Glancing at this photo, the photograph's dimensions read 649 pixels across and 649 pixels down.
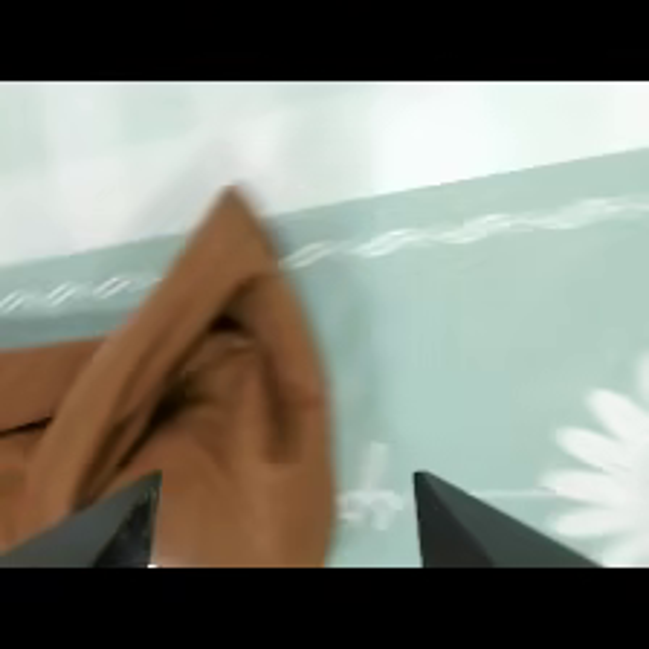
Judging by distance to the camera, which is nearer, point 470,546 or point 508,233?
point 470,546

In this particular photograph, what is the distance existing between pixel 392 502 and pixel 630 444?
4.24 inches

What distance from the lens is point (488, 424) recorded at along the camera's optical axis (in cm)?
29.1

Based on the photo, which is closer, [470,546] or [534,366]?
[470,546]

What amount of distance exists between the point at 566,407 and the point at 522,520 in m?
0.061

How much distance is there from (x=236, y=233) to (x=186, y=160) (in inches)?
1.90

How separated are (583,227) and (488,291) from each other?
43 millimetres

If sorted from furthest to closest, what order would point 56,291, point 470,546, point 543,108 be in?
point 56,291 > point 543,108 > point 470,546

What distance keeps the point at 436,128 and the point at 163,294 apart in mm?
133

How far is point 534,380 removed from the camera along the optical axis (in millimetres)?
277

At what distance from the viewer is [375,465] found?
12.58 inches

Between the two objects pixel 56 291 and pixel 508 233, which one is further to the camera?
pixel 56 291

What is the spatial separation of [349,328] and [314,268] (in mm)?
32

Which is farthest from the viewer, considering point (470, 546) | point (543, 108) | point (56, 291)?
point (56, 291)

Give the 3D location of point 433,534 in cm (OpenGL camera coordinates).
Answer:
(4.1, -4.7, -17.9)

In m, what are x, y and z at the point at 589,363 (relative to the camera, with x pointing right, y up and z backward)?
(0.123, -0.001, -0.266)

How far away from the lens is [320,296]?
30.7cm

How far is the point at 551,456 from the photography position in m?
0.285

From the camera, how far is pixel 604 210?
0.251 m

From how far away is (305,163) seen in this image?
290 mm

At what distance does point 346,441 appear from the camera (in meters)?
0.322

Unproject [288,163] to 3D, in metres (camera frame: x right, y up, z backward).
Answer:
(0.003, 0.087, -0.293)

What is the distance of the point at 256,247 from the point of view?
0.959 ft
